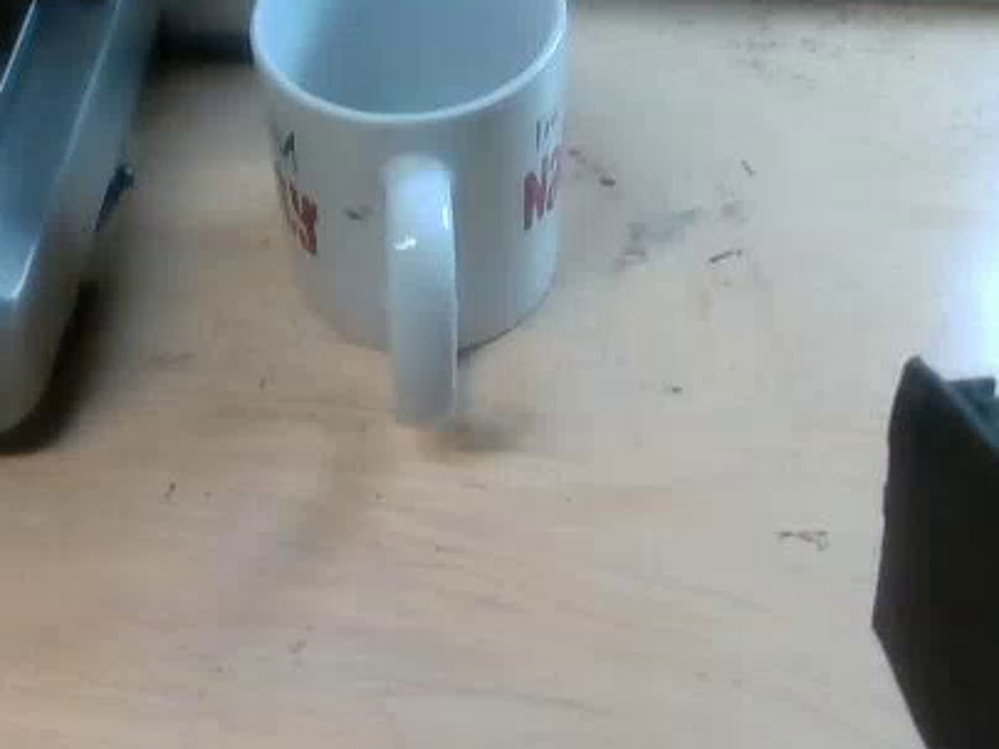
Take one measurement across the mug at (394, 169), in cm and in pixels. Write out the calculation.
Physical size ≈ 7.6 cm
Edges: (275, 169), (560, 169)
Apparent size = 560 − 275 = 285 px
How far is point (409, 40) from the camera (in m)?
0.436
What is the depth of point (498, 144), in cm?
37.4
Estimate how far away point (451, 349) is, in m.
0.363
